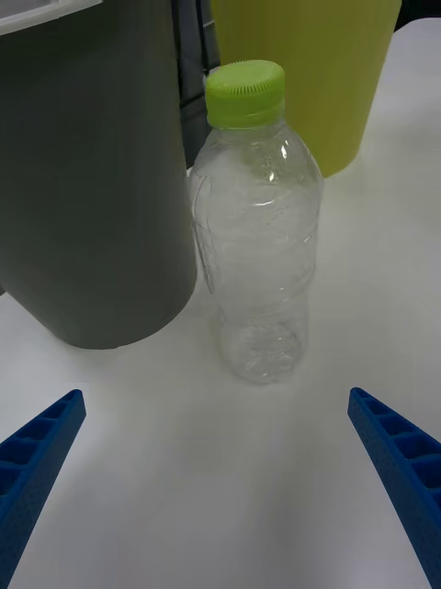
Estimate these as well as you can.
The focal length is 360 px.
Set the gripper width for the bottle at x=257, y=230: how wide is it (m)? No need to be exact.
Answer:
0.06 metres
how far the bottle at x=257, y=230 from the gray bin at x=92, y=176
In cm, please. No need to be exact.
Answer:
9 centimetres
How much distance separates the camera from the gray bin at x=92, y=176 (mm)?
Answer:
188 millimetres
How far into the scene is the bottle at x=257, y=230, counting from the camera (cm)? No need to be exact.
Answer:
16 centimetres
